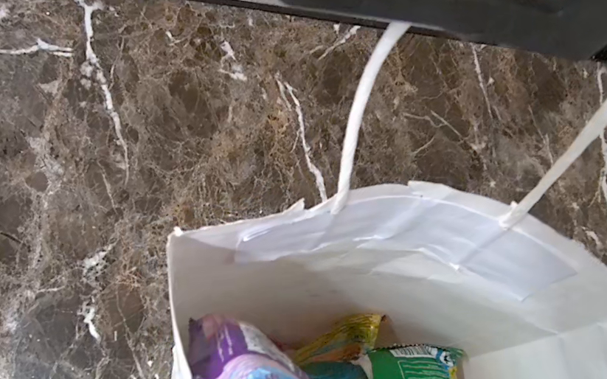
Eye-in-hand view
The nearer to the camera, of pixel 85,195 and pixel 565,366, is pixel 565,366.
The distance separating pixel 565,366 and pixel 160,341 is roughly 30 centimeters.
The estimated distance from pixel 150,240 to pixel 487,273 is 30 centimeters.
